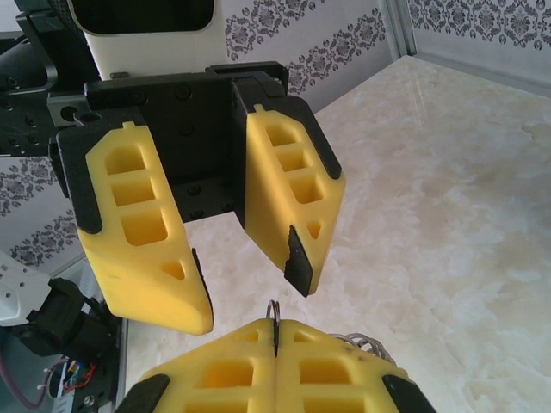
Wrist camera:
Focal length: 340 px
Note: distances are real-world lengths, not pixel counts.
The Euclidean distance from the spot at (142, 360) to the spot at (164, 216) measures 47 cm.
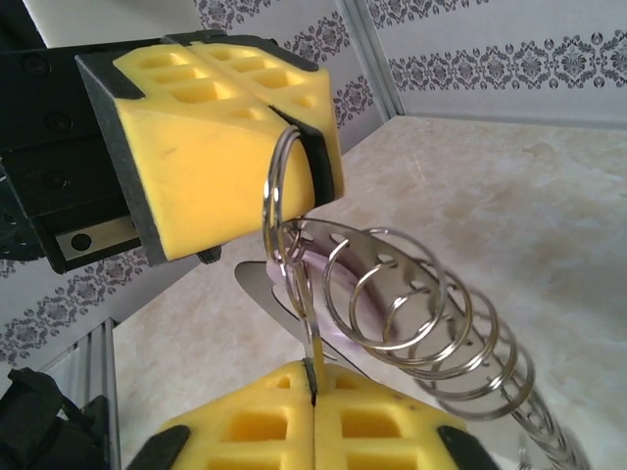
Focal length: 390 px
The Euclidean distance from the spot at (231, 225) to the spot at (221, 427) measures 4 cm.
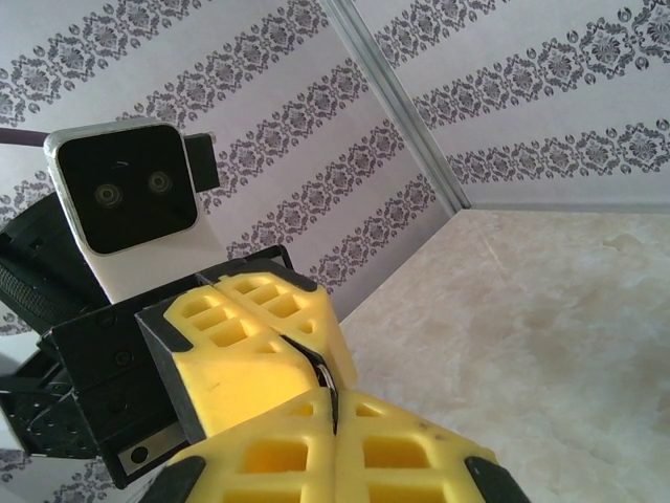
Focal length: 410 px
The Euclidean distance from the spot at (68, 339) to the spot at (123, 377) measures 2 cm.
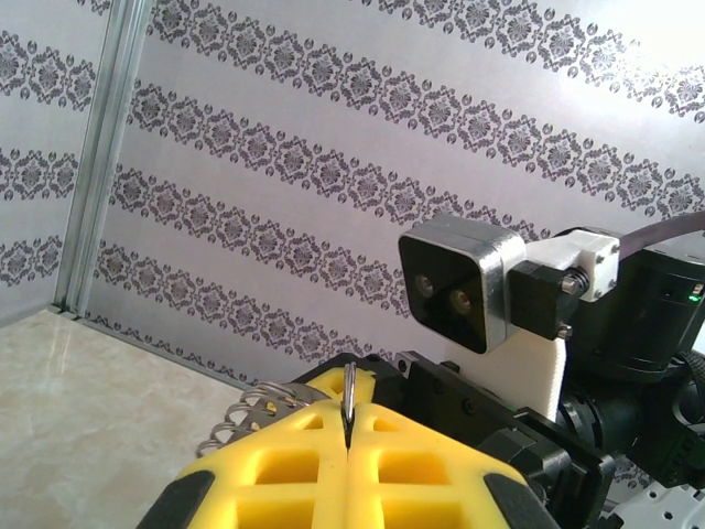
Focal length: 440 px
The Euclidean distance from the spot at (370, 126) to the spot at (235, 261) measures 30 cm.
